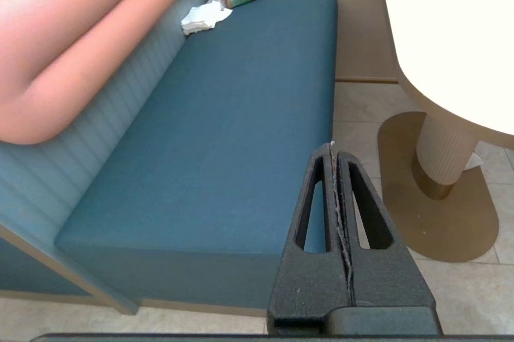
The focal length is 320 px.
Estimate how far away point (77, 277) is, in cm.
69.2
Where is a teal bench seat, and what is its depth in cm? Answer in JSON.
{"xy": [176, 228], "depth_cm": 59.7}
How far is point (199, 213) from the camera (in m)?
0.62
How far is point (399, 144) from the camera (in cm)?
139.9
